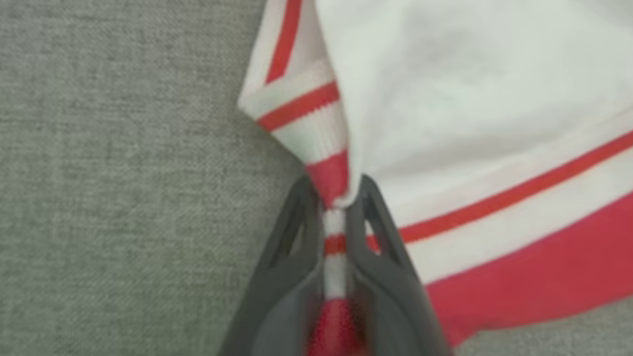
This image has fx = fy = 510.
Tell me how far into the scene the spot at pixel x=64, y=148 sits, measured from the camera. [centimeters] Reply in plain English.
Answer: The camera sees the spot at pixel x=64, y=148 at a depth of 10.6 centimeters.
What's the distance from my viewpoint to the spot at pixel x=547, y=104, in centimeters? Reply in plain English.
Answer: From the viewpoint of this photo, the spot at pixel x=547, y=104 is 11.8 centimeters away.
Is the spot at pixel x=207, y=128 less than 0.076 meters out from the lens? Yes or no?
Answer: no
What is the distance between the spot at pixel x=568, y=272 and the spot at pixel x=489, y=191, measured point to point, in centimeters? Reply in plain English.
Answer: The distance from the spot at pixel x=568, y=272 to the spot at pixel x=489, y=191 is 2.7 centimeters.
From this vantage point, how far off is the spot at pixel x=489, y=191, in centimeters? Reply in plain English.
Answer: Looking through the camera, the spot at pixel x=489, y=191 is about 11.6 centimeters away.
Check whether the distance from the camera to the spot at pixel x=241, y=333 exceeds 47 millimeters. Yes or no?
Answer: yes
